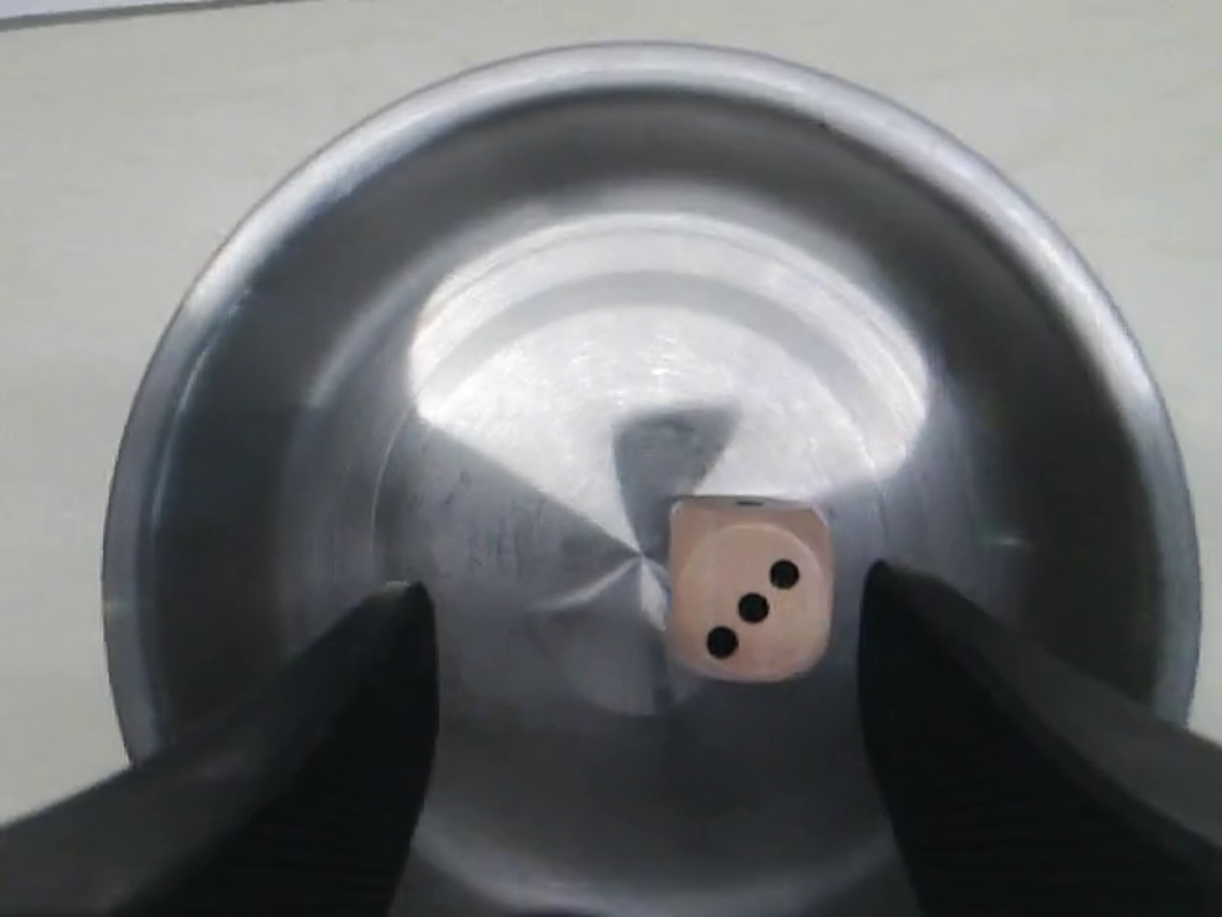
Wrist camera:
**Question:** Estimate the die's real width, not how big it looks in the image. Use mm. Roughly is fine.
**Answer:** Approximately 27 mm.

